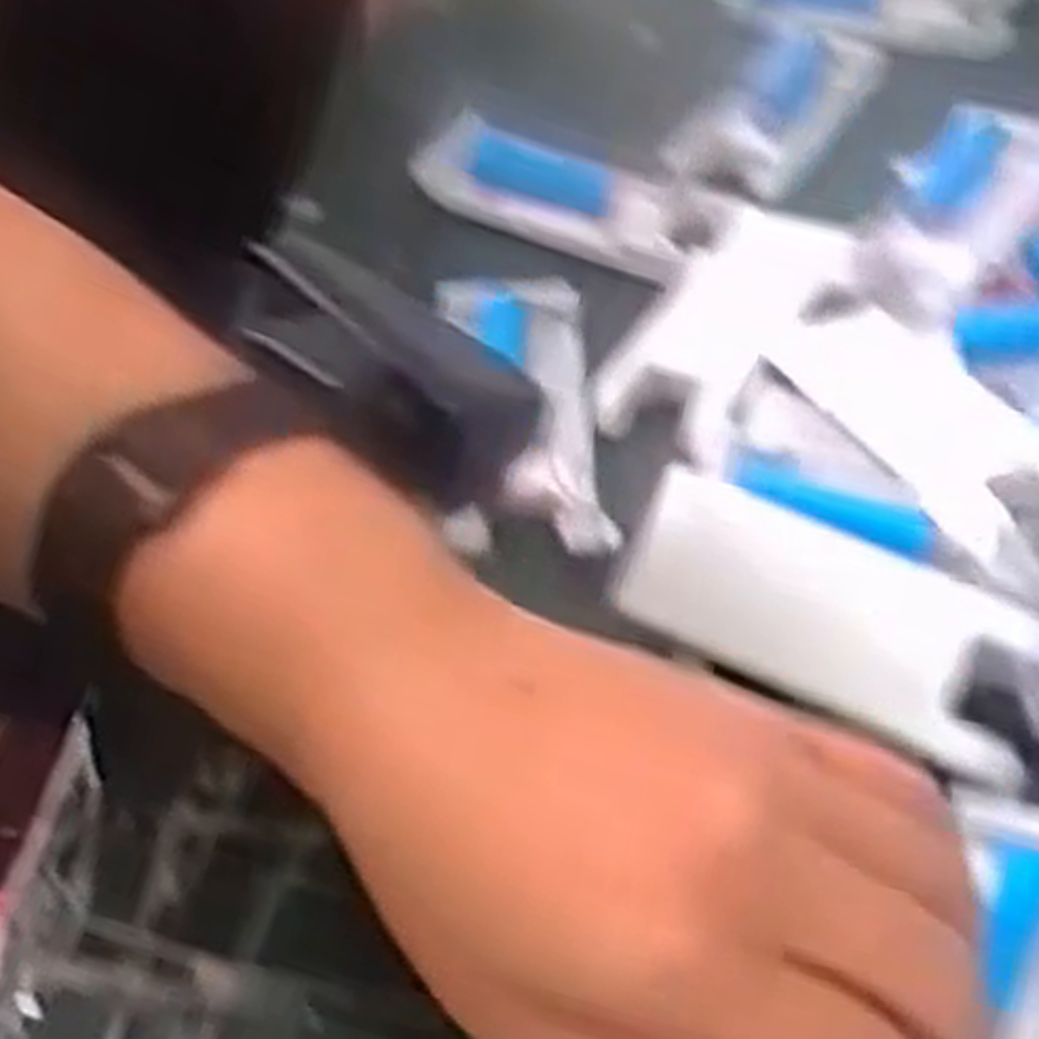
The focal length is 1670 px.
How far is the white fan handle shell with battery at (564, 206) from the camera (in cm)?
54.3
